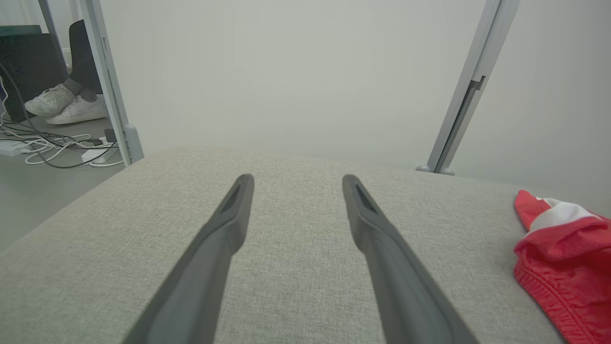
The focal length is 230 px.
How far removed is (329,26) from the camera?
1.865ft

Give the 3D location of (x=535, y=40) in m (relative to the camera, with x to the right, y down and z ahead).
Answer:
(0.532, -0.289, 0.511)

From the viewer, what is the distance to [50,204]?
33.46 inches

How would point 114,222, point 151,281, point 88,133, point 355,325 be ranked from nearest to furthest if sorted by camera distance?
point 355,325 → point 151,281 → point 114,222 → point 88,133

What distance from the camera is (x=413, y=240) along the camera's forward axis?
0.25 metres

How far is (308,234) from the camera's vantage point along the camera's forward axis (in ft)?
0.82

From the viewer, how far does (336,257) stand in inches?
8.86

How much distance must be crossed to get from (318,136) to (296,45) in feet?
0.84

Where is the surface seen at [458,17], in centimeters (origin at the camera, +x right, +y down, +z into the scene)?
(34.9, -33.6, 51.7)

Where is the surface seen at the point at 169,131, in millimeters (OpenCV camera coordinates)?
(-459, -118, 799)

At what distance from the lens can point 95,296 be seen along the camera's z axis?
18.1cm

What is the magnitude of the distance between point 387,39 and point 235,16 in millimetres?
384

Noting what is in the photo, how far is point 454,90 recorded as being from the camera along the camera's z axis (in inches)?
23.29

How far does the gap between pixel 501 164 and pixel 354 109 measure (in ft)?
1.51

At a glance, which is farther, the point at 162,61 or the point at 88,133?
the point at 88,133

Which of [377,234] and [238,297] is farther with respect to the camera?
[238,297]

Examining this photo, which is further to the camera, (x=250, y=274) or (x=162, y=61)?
(x=162, y=61)

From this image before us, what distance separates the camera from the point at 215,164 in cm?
38.2

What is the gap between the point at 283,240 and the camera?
24.2cm

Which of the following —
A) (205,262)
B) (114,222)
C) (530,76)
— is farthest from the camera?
(530,76)

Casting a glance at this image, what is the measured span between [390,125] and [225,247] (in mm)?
662

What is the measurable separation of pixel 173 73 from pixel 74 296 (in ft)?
2.20

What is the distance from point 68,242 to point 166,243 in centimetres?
10.0
